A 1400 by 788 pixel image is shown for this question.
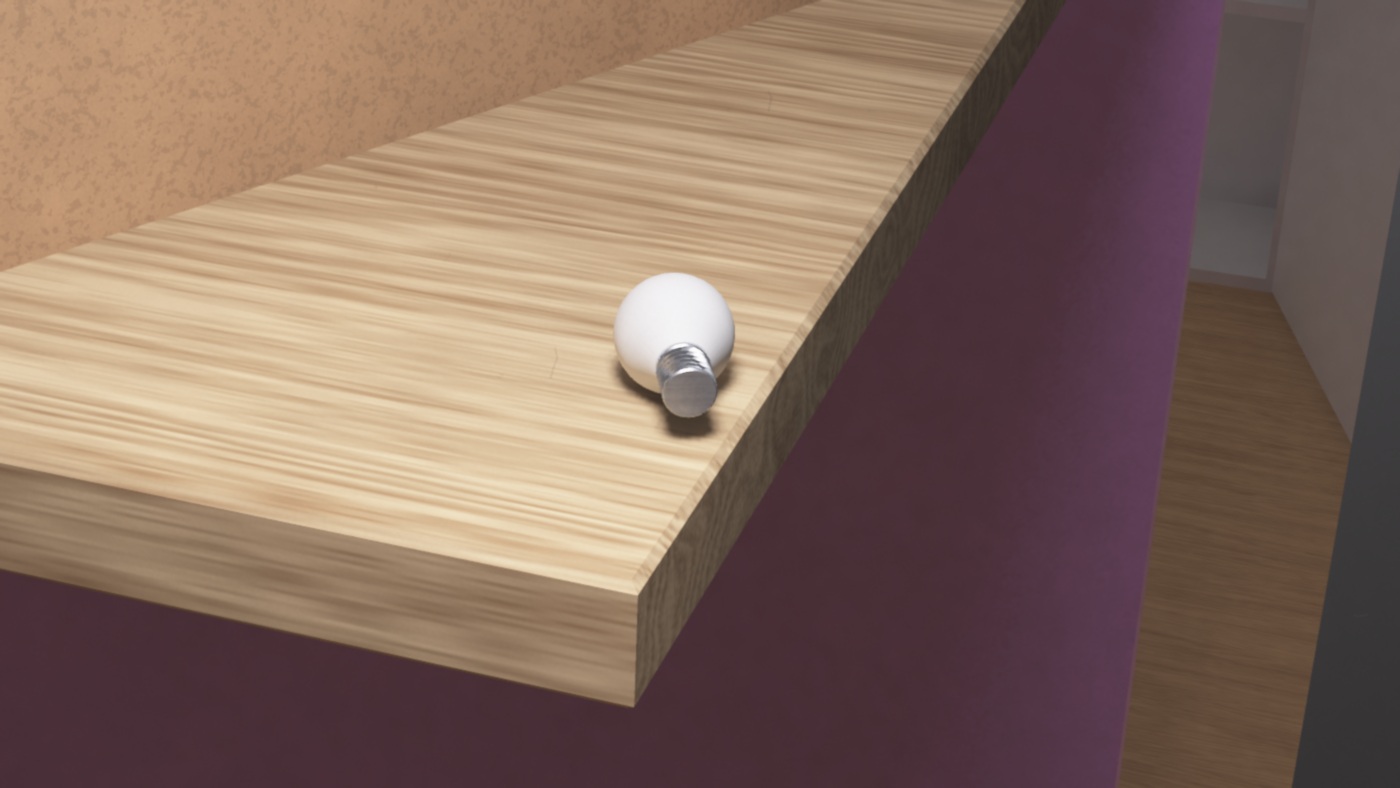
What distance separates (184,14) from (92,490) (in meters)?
0.142

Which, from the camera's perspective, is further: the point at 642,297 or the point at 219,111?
the point at 219,111

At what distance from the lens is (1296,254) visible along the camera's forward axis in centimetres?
275.1

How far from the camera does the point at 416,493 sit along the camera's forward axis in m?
0.548

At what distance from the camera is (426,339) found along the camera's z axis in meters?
0.609

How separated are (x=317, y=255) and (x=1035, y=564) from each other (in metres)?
0.893

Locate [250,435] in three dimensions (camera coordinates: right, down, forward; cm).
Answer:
(-9.4, 0.9, 56.7)

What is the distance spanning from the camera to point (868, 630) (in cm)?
153.8

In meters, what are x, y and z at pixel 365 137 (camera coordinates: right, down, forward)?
(-0.086, -0.066, 0.699)

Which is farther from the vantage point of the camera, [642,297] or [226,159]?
[226,159]

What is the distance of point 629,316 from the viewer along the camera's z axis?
0.578 m

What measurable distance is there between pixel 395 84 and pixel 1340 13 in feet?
6.732

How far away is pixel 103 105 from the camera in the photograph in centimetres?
63.5

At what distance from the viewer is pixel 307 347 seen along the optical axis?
603 mm

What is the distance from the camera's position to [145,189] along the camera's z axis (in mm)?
653

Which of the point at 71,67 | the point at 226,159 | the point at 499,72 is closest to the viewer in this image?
the point at 71,67

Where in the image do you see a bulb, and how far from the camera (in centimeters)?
(675, 340), 57.0 centimeters

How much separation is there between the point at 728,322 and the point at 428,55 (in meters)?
0.163
